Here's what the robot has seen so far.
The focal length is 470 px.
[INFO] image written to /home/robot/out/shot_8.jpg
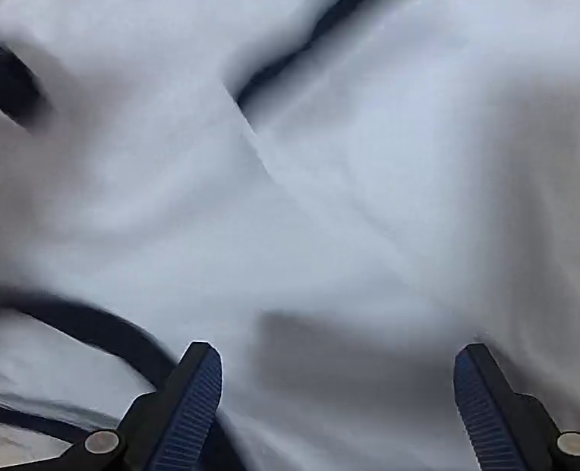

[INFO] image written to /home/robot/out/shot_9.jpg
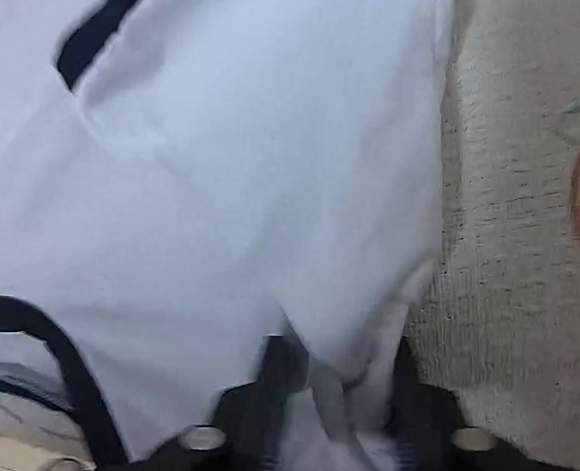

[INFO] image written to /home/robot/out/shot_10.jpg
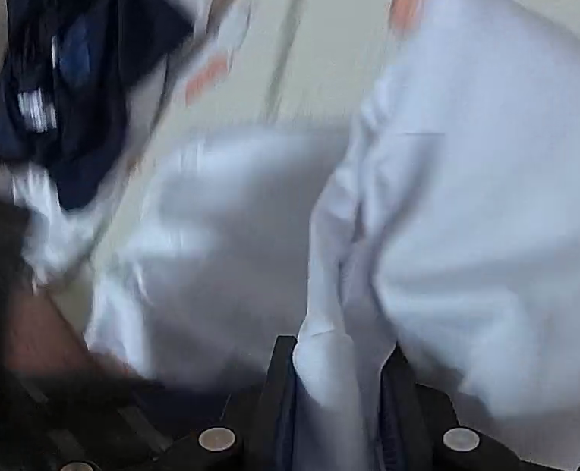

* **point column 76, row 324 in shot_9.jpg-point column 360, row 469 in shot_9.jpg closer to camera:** Point column 360, row 469 in shot_9.jpg
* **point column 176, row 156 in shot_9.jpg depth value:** 12.1 centimeters
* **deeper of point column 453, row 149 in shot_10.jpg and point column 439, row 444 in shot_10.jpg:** Point column 453, row 149 in shot_10.jpg
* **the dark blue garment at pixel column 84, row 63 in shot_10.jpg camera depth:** 36.1 centimeters
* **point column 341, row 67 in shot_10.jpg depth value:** 26.2 centimeters
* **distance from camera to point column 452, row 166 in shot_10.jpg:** 12.3 centimeters
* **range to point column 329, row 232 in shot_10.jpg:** 12.6 centimeters
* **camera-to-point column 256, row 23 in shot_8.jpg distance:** 15.9 centimeters
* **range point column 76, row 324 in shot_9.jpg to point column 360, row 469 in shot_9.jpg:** 8.7 centimeters
